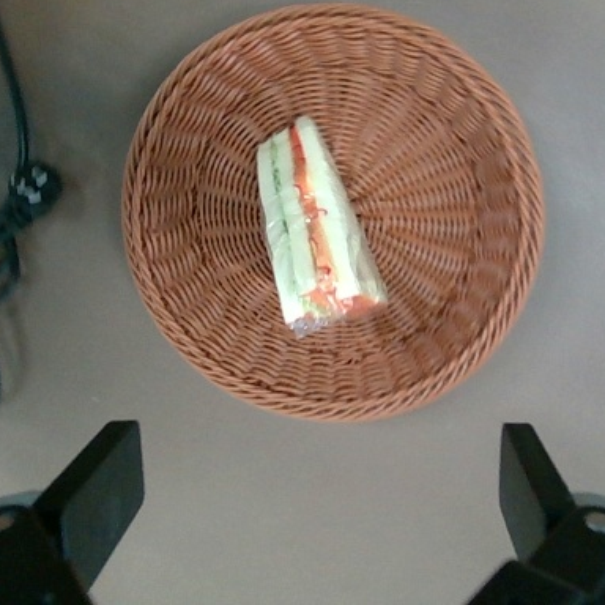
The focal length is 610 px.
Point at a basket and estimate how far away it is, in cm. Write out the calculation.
Position in the image: (471, 163)
Endpoints: (122, 212), (544, 212)
Apparent size = 544 - 122 = 422 px
True size ≈ 29.3 cm
Depth = focal length × true size / apparent size = 610 × 29.3 / 422 = 42.4 cm
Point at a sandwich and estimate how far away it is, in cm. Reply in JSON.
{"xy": [315, 237], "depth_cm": 37.4}
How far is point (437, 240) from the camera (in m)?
0.46
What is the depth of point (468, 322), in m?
0.44
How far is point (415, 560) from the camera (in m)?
0.53
